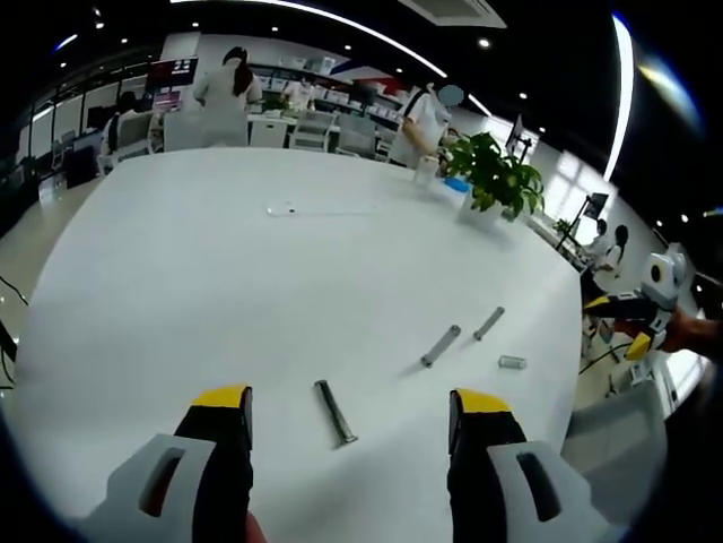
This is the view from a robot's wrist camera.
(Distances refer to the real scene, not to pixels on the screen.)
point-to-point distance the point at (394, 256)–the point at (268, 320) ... 247mm
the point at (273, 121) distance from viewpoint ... 2155mm
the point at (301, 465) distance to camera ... 132mm
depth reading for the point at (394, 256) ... 400mm
